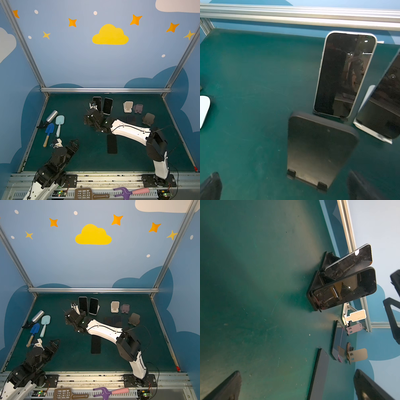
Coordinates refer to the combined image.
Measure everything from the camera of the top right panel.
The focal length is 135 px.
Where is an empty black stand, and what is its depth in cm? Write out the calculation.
Position in the image: (319, 149)
Opposite edges: (287, 142), (345, 162)
Size in the image = √((345 − 287)² + (162 − 142)²) = 61 px
True size ≈ 7.2 cm
Distance from the camera = focal length × true size / size in the image = 135 × 7.2 / 61 = 15.9 cm
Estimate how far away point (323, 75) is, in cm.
23.6
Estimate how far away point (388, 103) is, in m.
0.216
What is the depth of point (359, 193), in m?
0.081
